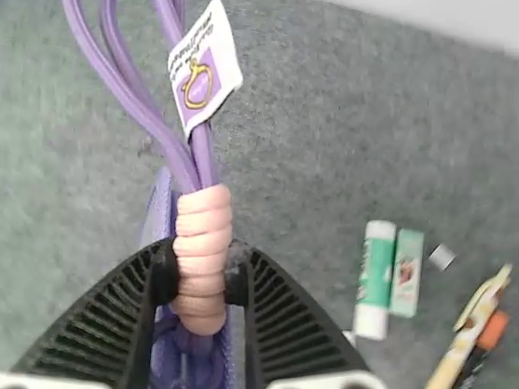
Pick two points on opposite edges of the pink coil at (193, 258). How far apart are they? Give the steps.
Actual size ≈ 1.4 cm
Opposite edges: (177, 257), (225, 261)
Apparent size = √((225 - 177)² + (261 - 257)²) = 48 px
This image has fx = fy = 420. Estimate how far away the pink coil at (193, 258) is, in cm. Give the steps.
Distance from the camera = focal length × actual size / apparent size = 420 × 1.4 / 48 = 12.2 cm
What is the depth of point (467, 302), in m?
0.288
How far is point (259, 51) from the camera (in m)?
0.361
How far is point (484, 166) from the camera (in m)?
0.307
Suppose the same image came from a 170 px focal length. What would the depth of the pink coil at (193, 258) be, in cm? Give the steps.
Distance from the camera = focal length × actual size / apparent size = 170 × 1.4 / 48 = 5.0 cm
